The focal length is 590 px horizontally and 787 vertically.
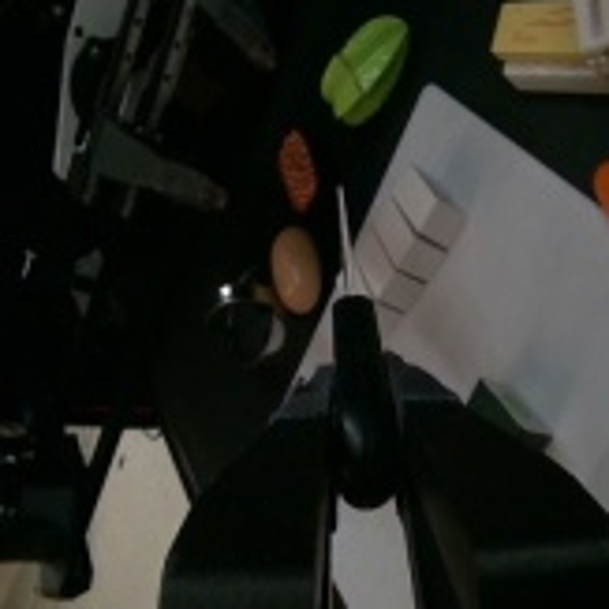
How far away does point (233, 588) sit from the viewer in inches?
2.86

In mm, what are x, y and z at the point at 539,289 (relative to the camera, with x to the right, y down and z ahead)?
(147, -7, 360)

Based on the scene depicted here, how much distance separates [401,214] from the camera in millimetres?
403

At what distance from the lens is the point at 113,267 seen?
0.832 meters

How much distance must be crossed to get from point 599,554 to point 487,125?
0.370 metres

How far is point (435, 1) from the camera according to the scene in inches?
18.21

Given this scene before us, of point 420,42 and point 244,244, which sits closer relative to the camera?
point 420,42

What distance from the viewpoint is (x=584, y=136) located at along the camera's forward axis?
35.5 cm

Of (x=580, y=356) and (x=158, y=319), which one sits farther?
(x=158, y=319)

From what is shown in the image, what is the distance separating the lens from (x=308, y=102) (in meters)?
0.563

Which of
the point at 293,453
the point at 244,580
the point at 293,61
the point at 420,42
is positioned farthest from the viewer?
the point at 293,61

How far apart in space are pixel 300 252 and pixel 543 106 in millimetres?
207

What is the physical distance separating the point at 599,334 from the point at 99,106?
0.957 ft

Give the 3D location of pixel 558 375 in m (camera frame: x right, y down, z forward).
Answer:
(0.152, 0.032, 0.343)

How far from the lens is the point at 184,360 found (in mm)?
668

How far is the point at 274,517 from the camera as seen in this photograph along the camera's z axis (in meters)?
0.083

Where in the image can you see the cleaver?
(338, 364)

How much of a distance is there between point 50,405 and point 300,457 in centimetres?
85.5
